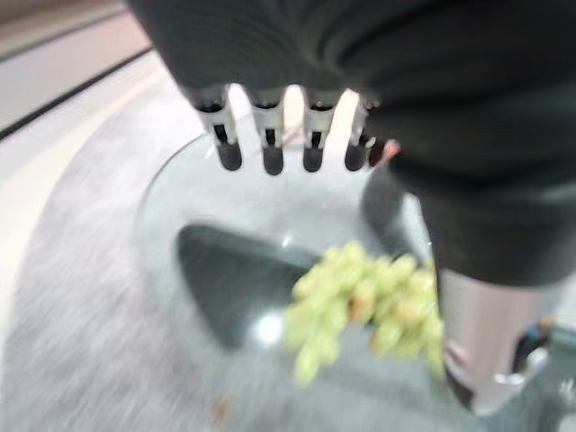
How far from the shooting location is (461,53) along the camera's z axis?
1.65 inches

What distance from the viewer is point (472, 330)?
77mm

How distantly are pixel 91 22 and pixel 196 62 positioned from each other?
1.64m

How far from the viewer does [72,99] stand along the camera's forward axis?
1.14m

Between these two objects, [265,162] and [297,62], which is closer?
[297,62]

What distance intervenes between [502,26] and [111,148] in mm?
1199

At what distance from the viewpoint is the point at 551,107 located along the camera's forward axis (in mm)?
40

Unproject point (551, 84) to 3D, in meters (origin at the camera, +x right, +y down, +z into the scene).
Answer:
(0.037, -0.021, 0.039)

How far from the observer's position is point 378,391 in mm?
263

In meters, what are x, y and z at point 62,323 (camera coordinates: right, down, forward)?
(-0.511, 0.205, 0.602)

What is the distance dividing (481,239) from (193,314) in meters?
0.29

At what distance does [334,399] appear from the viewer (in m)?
0.25

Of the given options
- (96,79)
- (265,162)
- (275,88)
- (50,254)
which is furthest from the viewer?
(96,79)

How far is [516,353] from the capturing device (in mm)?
75

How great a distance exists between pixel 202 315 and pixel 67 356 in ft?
1.60

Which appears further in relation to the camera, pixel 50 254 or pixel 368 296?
pixel 50 254

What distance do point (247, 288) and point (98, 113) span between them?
120.0 cm

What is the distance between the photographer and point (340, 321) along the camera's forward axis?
0.26 metres

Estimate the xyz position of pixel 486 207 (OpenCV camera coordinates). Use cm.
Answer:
(3.3, -0.4, 4.8)

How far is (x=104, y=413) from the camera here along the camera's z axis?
515 mm

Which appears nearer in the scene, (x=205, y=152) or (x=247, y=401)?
(x=247, y=401)

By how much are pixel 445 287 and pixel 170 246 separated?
0.34 meters

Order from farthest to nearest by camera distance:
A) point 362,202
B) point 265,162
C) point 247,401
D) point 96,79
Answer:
point 96,79
point 362,202
point 247,401
point 265,162
